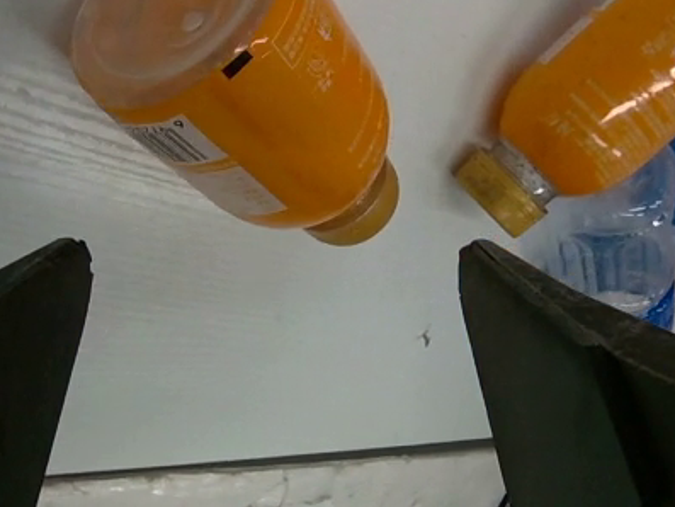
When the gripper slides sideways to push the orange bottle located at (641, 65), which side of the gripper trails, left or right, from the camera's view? left
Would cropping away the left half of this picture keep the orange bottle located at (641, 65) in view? yes
